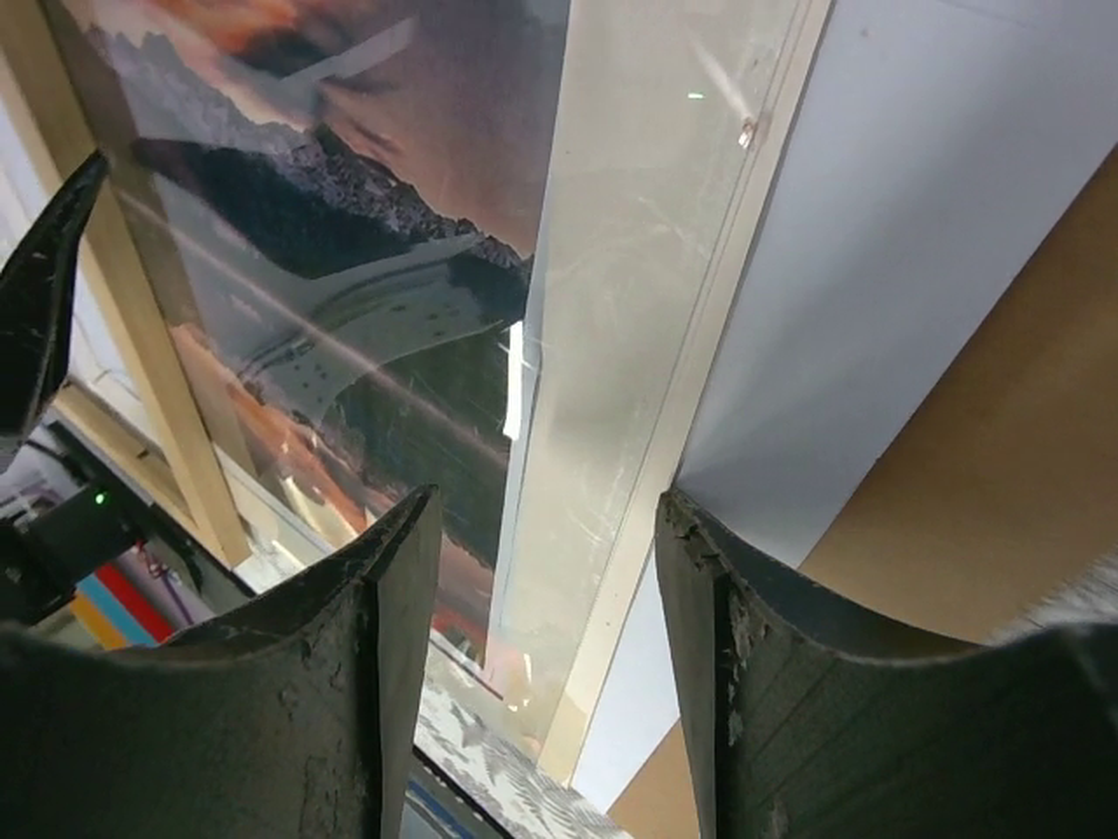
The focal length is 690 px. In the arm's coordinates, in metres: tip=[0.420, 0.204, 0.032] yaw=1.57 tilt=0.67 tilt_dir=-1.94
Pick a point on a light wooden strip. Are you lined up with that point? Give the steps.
Light wooden strip: at (37, 91)
Where the gripper would land if lowered straight down: (594, 456)
Error right in the picture ~ -0.205 m
Error up in the picture ~ 0.056 m
Picture right, in the arm's axes = (cos(yaw), sin(yaw)) = (cos(1.57), sin(1.57)) = (0.001, 1.000)
Picture up, in the arm's axes = (-sin(yaw), cos(yaw)) = (-1.000, 0.001)
Move = error right * picture right + error up * picture up = -0.205 * (0.001, 1.000) + 0.056 * (-1.000, 0.001) = (-0.056, -0.205) m
Goal = tip + move = (0.420, 0.204) + (-0.056, -0.205) = (0.364, -0.001) m
Length of the move = sqrt((-0.056)**2 + (-0.205)**2) = 0.213 m
Lined up (within 0.02 m)? 0.213 >= 0.02, so no
